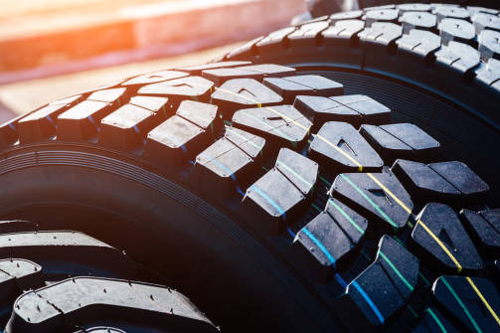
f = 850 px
- length the tread block at <343, 109> please
In m, please. Answer in a sentence.
- At full length, the tread block at <343, 109> measures close to 0.090 metres.
